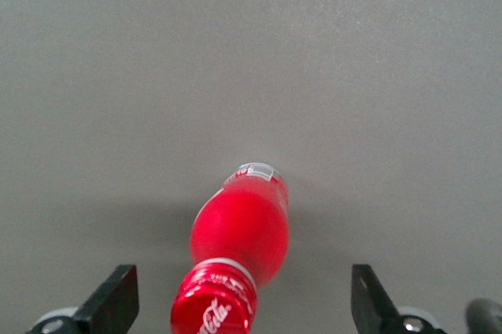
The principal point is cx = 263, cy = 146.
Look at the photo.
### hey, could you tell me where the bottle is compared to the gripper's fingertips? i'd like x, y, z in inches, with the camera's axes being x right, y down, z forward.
[0.0, -0.7, -0.5]

